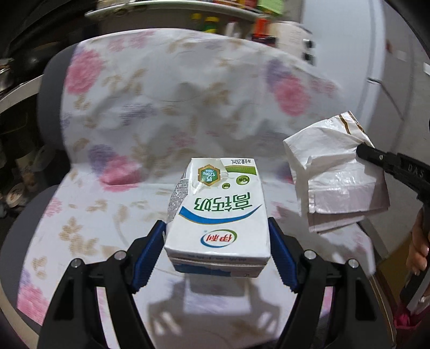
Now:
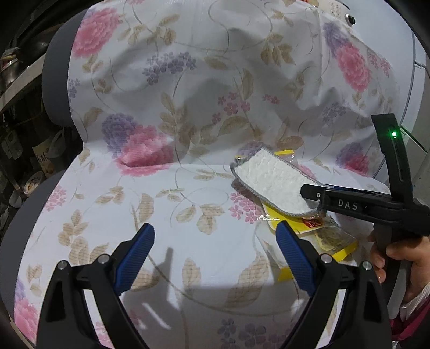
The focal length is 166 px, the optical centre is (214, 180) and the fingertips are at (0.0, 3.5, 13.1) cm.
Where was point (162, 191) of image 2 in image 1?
[133, 203]
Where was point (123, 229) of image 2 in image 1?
[109, 230]
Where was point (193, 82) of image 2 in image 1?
[154, 126]
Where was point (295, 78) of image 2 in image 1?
[231, 116]
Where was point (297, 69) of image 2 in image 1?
[234, 109]
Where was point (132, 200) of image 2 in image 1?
[114, 209]
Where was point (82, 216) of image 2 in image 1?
[77, 220]
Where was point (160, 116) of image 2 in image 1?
[131, 148]
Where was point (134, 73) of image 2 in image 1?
[113, 116]
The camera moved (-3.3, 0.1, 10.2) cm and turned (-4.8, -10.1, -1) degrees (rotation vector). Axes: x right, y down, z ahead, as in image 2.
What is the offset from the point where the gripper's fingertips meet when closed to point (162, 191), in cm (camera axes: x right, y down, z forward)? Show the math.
Match in image 1: (133, 203)
Lens distortion: small
With the camera's turn undone = (133, 203) rotated by (4.8, 10.1, 1) degrees = (167, 187)
Disparity in x = 167 − 162 = 5 px, too small to triangulate
Depth by eye ≈ 21.1 cm
Right of the camera ≈ -6.9 cm
Down from the camera ≈ 1.5 cm
From the fingertips = (right, down, depth) − fingertips = (-6.9, 1.5, 21.1) − (0.0, 3.5, 13.1) = (-6.9, -2.0, 8.0) cm
Between the fingers? no
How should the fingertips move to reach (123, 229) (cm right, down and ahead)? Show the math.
Match in image 1: (109, 230)
Lens distortion: too large to triangulate
Depth by eye ≈ 16.2 cm
Right of the camera ≈ -10.3 cm
Down from the camera ≈ 5.6 cm
From the fingertips = (right, down, depth) − fingertips = (-10.3, 5.6, 16.2) − (0.0, 3.5, 13.1) = (-10.3, 2.1, 3.1) cm
Between the fingers? no
